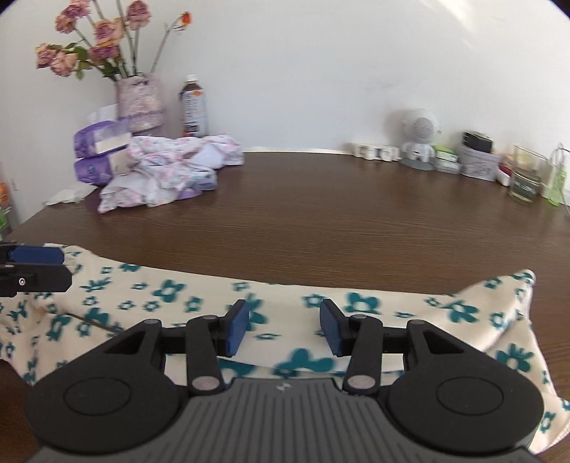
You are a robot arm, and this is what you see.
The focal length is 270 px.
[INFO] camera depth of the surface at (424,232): 29.0 centimeters
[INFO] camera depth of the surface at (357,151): 57.0 centimeters
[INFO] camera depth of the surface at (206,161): 43.6 centimeters
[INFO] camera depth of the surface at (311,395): 5.1 centimeters
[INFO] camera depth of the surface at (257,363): 13.5 centimeters
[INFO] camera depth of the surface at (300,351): 14.4 centimeters
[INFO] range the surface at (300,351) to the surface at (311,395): 9.7 centimeters
